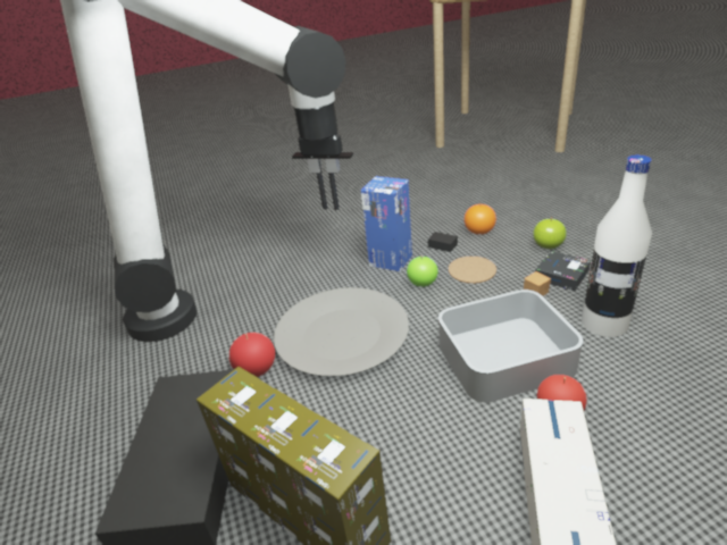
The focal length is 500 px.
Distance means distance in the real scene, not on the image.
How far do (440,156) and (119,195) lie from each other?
3.449 ft

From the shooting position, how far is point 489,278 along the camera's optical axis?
1020mm

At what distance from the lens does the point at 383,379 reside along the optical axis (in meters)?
0.820

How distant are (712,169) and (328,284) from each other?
1088 mm

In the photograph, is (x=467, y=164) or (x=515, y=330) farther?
(x=467, y=164)

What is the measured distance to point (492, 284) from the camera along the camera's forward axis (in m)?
1.009

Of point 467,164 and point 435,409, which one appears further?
point 467,164

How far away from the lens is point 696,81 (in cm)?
202.6

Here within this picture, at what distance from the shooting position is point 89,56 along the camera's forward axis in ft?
2.387

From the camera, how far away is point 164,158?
187.7 centimetres

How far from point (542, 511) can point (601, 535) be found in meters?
0.059

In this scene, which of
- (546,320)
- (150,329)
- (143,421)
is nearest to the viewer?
(143,421)

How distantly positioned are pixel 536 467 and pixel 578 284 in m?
0.486

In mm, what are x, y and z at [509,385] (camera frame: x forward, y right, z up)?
(749, 218, -169)

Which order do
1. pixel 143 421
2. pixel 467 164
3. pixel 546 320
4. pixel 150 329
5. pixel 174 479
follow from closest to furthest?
pixel 174 479 → pixel 143 421 → pixel 546 320 → pixel 150 329 → pixel 467 164

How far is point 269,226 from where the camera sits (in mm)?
1321

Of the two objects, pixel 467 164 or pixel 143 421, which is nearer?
pixel 143 421

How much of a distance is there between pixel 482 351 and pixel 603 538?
1.204 ft

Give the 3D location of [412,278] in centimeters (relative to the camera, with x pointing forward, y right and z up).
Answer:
(100.1, 9.9, -1.2)

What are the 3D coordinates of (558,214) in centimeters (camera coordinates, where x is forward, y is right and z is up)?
(122.4, 47.5, 14.3)

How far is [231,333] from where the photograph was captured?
37.83 inches

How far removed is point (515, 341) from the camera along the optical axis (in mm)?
860

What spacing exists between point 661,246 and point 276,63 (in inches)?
33.84
